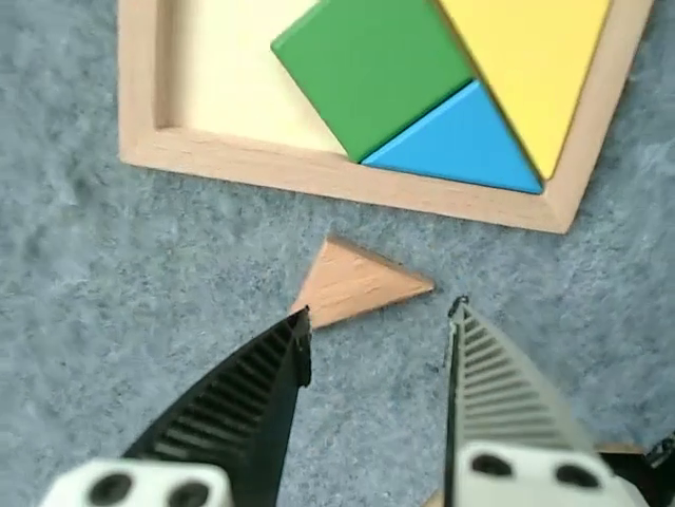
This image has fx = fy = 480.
Q: What's the z-distance of pixel 381,163 from the camera? Reply in plain English.
A: Somewhere near 12.2 centimetres.
Q: Hey, which is nearer the camera, pixel 174,443 or the plain wooden triangle at 353,283? Reply in plain English.
A: Pixel 174,443 is closer.
Q: Please compare pixel 581,117 and pixel 459,486 and say which is nearer to the camera. Reply in plain English.
A: That's pixel 459,486.
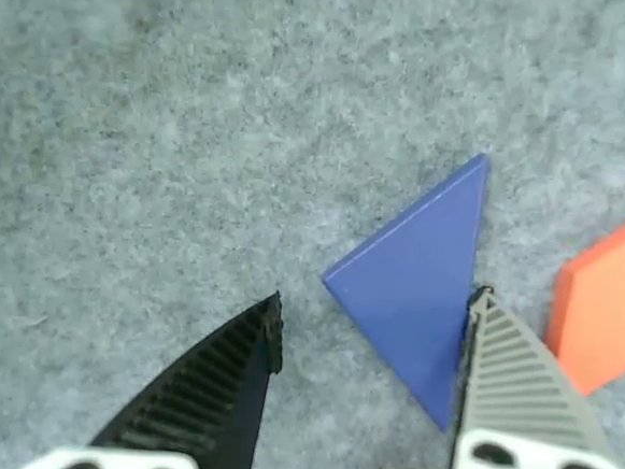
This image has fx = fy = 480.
Q: What's the z-distance of pixel 229,179 from the camera? Reply in plain English.
A: Somewhere near 12.4 centimetres.
Q: Please compare pixel 582,309 and pixel 70,387 and say which is nearer to the camera. Reply in plain English.
A: That's pixel 582,309.
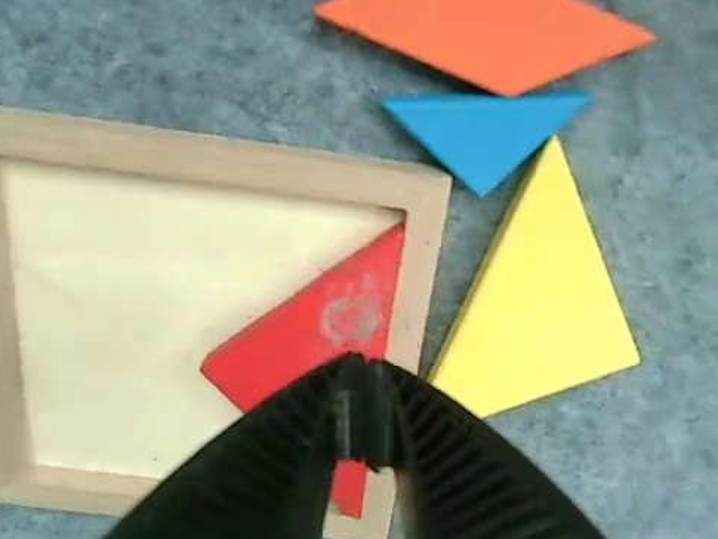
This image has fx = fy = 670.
Q: What's the z-distance of the blue triangle at 483,131 from the camera? Reply in plain English.
A: Somewhere near 15.3 centimetres.
Q: Please compare the orange parallelogram at 483,19 and pixel 259,501 and say which is nearer to the camera. Reply in plain English.
A: That's pixel 259,501.
